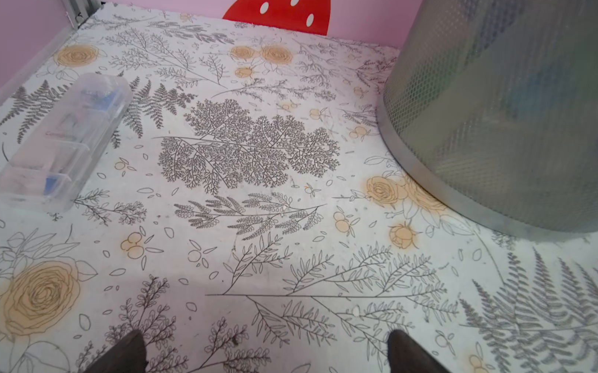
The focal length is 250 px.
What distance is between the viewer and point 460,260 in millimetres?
192

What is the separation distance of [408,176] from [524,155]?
75mm

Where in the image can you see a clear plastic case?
(62,141)

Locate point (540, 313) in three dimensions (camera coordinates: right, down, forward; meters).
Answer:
(0.158, 0.079, 0.181)

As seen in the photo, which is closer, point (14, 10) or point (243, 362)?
point (243, 362)

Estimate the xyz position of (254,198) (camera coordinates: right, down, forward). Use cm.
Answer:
(-3.5, 1.0, 18.7)

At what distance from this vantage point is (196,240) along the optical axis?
0.158 m

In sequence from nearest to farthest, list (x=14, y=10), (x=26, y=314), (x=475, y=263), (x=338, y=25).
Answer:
1. (x=26, y=314)
2. (x=475, y=263)
3. (x=14, y=10)
4. (x=338, y=25)

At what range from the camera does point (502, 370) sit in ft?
0.505

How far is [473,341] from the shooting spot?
0.526 feet

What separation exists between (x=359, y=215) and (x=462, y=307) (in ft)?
0.275

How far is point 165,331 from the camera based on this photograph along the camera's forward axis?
0.411 feet

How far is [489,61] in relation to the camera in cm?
16.1

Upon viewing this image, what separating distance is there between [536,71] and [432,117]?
0.057 metres

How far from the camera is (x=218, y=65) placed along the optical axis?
27.7cm

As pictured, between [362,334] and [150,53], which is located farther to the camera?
[150,53]

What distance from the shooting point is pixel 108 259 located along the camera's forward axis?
139 mm

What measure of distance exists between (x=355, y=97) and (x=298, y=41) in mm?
119
